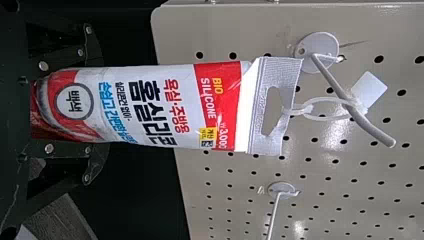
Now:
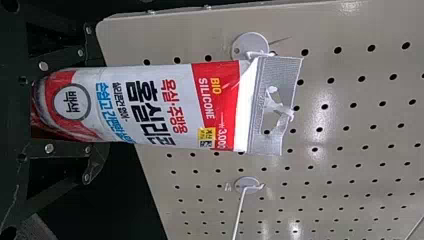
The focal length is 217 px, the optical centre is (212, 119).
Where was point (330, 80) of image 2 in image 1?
[401, 92]
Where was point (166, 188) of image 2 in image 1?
[197, 183]
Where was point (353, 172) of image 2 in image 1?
[401, 191]
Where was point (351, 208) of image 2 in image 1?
[389, 227]
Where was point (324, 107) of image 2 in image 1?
[386, 121]
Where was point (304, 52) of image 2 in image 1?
[378, 59]
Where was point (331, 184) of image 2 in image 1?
[373, 200]
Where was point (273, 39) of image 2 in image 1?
[345, 42]
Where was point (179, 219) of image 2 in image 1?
[204, 214]
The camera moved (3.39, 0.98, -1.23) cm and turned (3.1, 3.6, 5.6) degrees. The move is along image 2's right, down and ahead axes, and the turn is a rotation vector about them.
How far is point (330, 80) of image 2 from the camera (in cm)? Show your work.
Same point in image 1: (401, 92)
Lens distortion: small
Without the rotation = (401, 92) rotated by (-3.1, -3.6, -5.6) degrees = (374, 88)
Shift in x = 374 − 330 = 44 px
Pixels from centre = 374 − 212 = 162 px
Depth = (focal length × move right − pixels from centre × move ahead) / shift = (217 × 3.39 − 162 × (-1.23)) / 44 = (735.63 − (-199.26)) / 44 = 934.89 / 44 = 21.2 cm
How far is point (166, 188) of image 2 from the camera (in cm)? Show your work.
Same point in image 1: (197, 183)
Lens distortion: small
Without the rotation = (197, 183) rotated by (-3.1, -3.6, -5.6) degrees = (190, 198)
Shift in x = 190 − 166 = 24 px
Pixels from centre = 190 − 212 = -22 px
Depth = (focal length × move right − pixels from centre × move ahead) / shift = (217 × 3.39 − (-22) × (-1.23)) / 24 = (735.63 − 27.06) / 24 = 708.57 / 24 = 29.5 cm
